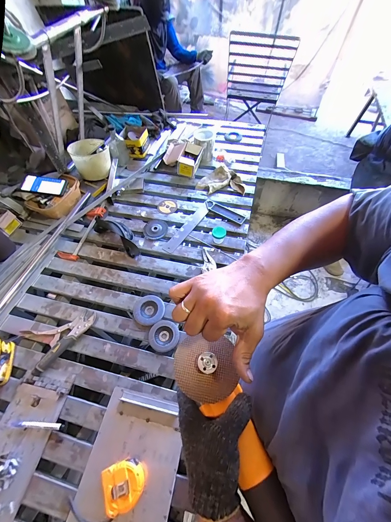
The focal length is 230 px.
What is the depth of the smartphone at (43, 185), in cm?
88.8
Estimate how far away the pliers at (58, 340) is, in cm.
66.4
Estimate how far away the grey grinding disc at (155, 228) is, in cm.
88.6
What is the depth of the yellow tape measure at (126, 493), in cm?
48.5
